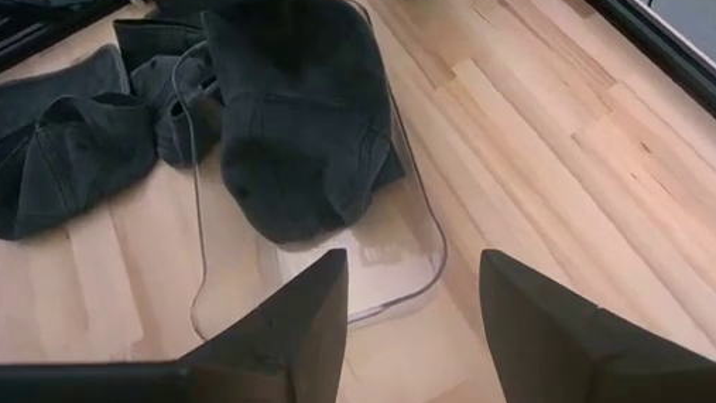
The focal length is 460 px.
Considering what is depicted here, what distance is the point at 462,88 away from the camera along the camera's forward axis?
0.446 meters

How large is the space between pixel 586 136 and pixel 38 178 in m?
0.527

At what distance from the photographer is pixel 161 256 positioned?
1.452 feet

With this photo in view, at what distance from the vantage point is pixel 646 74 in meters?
0.412

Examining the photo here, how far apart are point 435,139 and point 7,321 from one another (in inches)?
17.48

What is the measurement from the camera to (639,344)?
0.062 meters

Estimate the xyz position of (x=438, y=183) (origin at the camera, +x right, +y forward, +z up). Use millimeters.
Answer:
(73, 413, 17)

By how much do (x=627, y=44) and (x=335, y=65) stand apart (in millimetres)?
308

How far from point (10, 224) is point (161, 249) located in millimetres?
164

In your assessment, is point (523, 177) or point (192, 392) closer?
point (192, 392)

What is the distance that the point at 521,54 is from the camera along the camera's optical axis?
17.58 inches

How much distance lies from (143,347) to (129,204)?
146mm

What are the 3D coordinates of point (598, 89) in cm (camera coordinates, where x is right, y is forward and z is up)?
(22.5, 41.6, 10.5)

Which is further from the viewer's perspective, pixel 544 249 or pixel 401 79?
pixel 401 79

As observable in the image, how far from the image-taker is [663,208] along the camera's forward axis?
36.5 cm

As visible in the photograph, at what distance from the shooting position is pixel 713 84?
0.385m

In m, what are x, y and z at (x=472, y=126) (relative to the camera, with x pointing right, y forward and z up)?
(0.109, 0.428, 0.071)

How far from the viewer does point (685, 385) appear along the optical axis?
0.149 ft

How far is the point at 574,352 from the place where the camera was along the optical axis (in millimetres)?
65

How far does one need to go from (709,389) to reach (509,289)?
4.5 cm

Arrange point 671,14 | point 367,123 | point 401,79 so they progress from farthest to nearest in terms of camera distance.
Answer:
point 671,14, point 401,79, point 367,123

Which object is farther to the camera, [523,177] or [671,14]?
[671,14]

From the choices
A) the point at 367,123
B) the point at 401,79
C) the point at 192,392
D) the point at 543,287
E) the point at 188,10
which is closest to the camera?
the point at 192,392
